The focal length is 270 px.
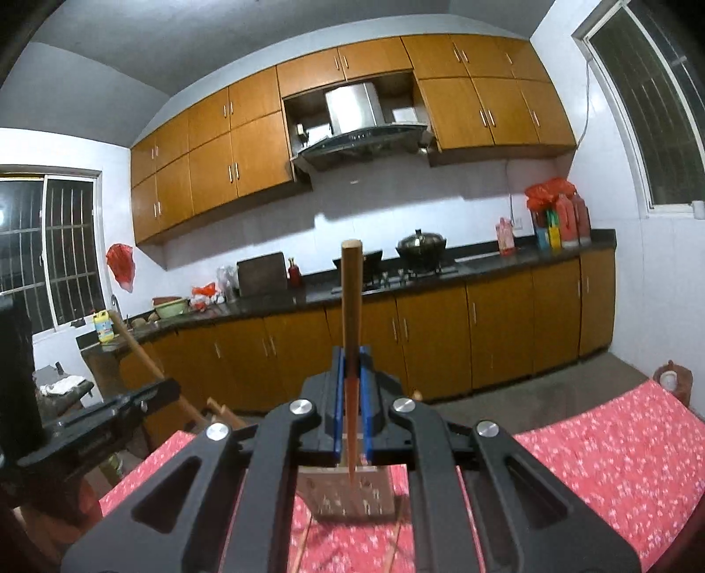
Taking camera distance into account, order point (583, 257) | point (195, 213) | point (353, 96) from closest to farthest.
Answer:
point (583, 257) → point (353, 96) → point (195, 213)

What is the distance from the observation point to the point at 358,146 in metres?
1.490

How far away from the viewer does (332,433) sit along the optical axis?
0.068 metres

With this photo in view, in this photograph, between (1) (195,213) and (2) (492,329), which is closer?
(2) (492,329)

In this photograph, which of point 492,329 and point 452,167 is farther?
point 452,167

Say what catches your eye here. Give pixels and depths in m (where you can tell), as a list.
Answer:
- red floral tablecloth (608, 445)
- beige perforated utensil holder (346, 492): 0.273 m

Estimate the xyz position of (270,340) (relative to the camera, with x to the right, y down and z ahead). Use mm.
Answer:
(-476, 309, 1520)

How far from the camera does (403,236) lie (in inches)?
74.13

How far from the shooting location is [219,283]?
203.6 cm

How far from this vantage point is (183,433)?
0.546m

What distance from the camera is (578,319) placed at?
1.242 m

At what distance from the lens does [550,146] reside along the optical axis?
1300 millimetres

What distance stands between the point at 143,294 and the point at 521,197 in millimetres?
3257

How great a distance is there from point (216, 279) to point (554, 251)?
101.72 inches

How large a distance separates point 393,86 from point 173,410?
271.9 cm

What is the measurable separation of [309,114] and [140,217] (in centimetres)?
167.9

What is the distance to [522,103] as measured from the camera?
1.245 metres

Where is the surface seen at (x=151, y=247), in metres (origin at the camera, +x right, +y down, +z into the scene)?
(-1.912, -0.386, 2.057)
